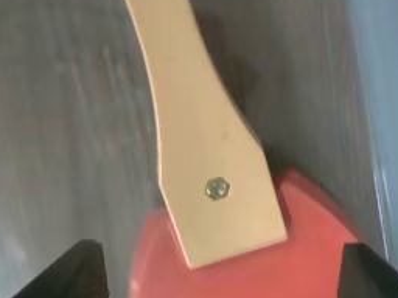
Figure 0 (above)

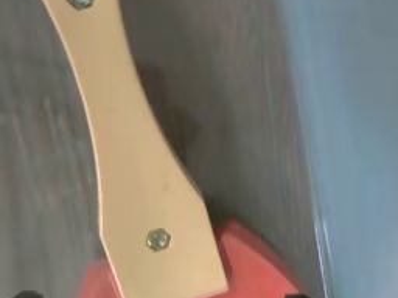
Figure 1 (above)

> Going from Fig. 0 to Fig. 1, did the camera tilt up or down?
up
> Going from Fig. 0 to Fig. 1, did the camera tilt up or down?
up
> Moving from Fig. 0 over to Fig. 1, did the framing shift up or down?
up
